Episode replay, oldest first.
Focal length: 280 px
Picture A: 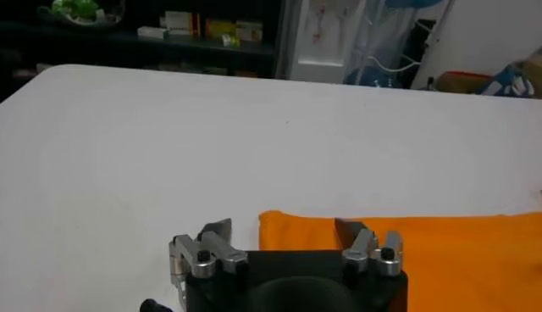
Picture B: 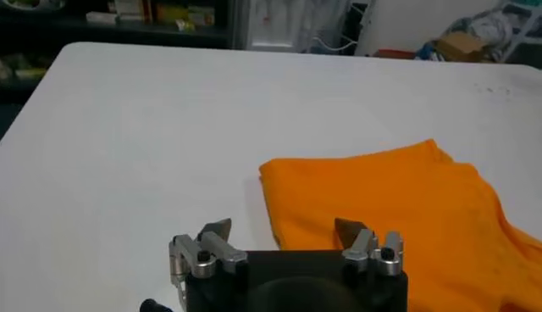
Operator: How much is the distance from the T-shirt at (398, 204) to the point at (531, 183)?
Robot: About 23.7 centimetres.
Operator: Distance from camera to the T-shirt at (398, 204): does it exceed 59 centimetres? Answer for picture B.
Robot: No.
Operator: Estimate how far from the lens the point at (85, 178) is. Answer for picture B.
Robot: About 27.8 centimetres.
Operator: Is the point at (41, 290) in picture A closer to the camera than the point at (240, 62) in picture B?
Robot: Yes.
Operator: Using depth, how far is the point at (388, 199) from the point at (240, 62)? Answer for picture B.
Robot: About 37.3 centimetres.
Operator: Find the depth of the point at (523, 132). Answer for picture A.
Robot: About 41.3 centimetres.
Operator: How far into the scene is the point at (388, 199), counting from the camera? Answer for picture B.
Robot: About 30.9 centimetres.
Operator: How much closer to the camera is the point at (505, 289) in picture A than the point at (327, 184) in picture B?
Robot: 9.6 centimetres.
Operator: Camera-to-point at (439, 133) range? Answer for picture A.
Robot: About 38.5 centimetres.
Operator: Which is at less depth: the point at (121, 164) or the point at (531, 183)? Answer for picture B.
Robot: The point at (121, 164).
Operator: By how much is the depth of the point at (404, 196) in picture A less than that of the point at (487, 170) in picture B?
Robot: 10.9 centimetres.
